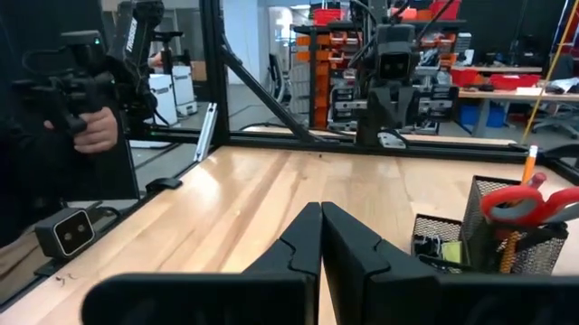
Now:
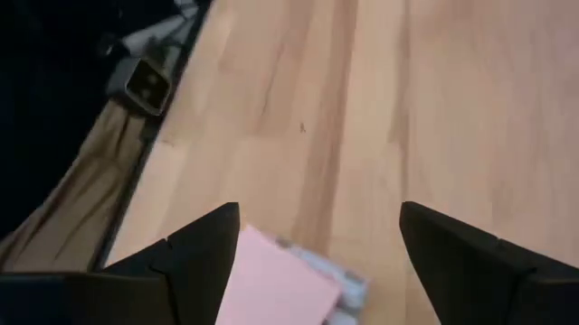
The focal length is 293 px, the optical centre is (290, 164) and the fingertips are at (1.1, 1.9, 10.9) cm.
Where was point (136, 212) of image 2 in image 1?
out of view
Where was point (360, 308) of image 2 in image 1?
out of view
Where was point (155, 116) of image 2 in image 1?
[62, 257]
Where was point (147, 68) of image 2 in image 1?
[83, 219]
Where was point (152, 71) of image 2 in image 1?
[85, 222]
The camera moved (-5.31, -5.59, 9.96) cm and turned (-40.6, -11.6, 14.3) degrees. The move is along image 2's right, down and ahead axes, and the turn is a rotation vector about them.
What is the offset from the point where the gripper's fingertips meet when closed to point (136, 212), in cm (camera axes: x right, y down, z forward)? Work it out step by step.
In image 1: out of view, so can't triangulate
Depth by eye ~ 25.6 cm
Right of the camera ~ -13.6 cm
Down from the camera ~ 4.3 cm
Offset = (right, down, depth) - fingertips = (-13.6, 4.3, 25.6) - (1.1, 1.9, 10.9) = (-14.7, 2.4, 14.7) cm
If I closed now, would that point be between the fingertips? no
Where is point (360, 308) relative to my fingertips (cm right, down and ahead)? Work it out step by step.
In image 1: out of view, so can't triangulate
Depth by eye ~ 17.2 cm
Right of the camera ~ 4.2 cm
Down from the camera ~ 8.6 cm
Offset = (right, down, depth) - fingertips = (4.2, 8.6, 17.2) - (1.1, 1.9, 10.9) = (3.1, 6.7, 6.3) cm
If I closed now, would that point be between the fingertips? no
